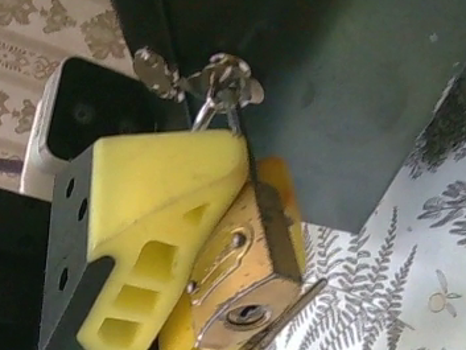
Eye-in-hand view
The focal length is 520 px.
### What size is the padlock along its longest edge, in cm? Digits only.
3.4

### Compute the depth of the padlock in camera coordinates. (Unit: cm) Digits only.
10.0

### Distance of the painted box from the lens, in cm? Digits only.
11.8

